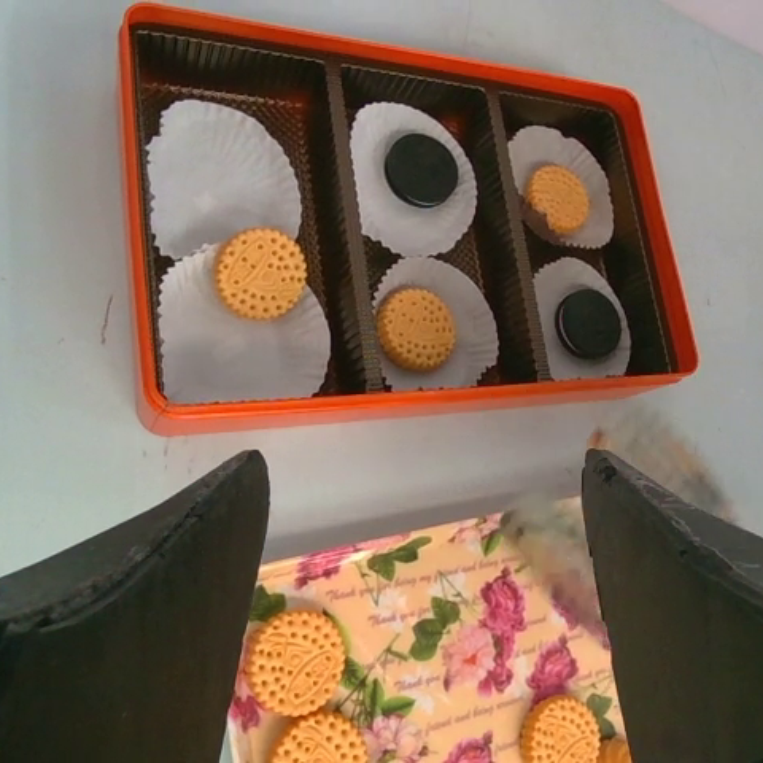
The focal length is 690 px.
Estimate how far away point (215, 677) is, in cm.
11.2
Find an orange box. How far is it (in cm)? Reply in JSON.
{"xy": [490, 99], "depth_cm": 41.5}
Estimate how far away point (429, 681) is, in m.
0.358
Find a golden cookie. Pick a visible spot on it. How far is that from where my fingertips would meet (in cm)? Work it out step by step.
Where the fingertips would meet: at (424, 465), depth ≈ 14.9 cm
Golden cookie: at (261, 261), depth ≈ 34.9 cm
Ahead = object depth − fingertip depth = 34.9 − 14.9 = 20.0 cm
Right of the fingertips ≈ -8.5 cm
Down from the fingertips ≈ -8.0 cm
Total distance = √(ahead² + right² + down²) = √(20.0² + (-8.5)² + (-8.0)²) = 23.2 cm
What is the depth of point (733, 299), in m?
0.539
